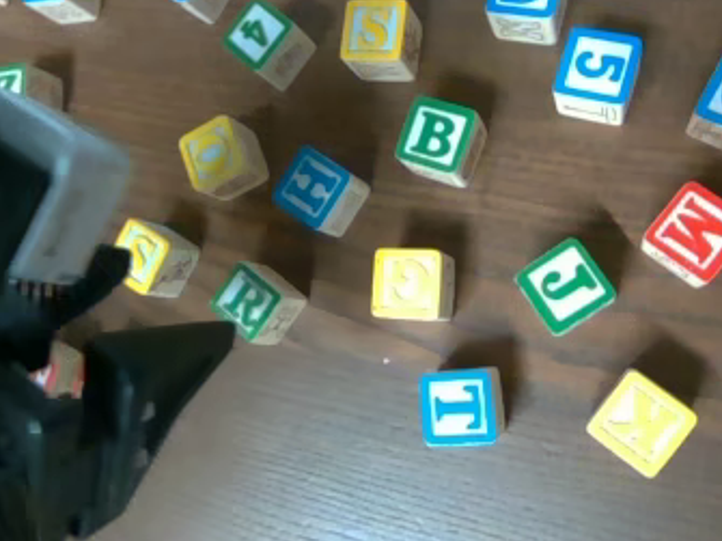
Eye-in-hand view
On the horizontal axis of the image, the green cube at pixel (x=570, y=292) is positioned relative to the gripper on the right.
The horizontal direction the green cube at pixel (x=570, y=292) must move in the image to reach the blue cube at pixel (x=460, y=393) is left.
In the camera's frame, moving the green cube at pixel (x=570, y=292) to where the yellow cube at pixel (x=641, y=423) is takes 2.3 cm right, 5.0 cm down and 1.5 cm back.
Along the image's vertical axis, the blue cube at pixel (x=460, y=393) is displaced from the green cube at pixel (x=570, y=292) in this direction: down.
